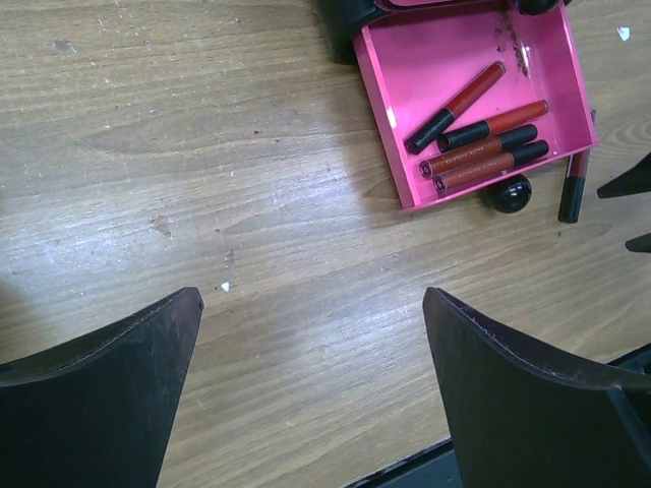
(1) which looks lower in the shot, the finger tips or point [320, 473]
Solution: point [320, 473]
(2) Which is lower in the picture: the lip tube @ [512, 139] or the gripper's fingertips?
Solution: the gripper's fingertips
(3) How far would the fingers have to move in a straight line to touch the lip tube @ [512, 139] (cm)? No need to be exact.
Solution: 23
